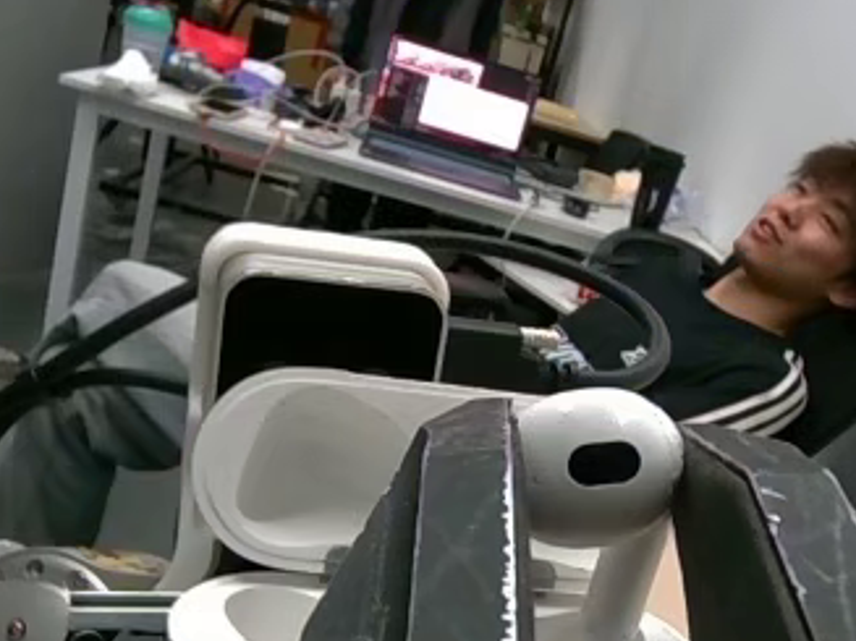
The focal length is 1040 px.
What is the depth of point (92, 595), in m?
0.26
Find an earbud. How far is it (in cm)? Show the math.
Pixel: (603, 453)
Endpoints: (595, 392), (612, 542)
Size in pixels = sqrt((612 - 595)**2 + (542 - 392)**2) = 151 px
True size ~ 1.4 cm
Distance from the camera = focal length * true size / size in pixels = 1040 * 1.4 / 151 = 9.6 cm
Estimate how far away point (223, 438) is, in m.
0.16
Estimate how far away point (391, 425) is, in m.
0.17
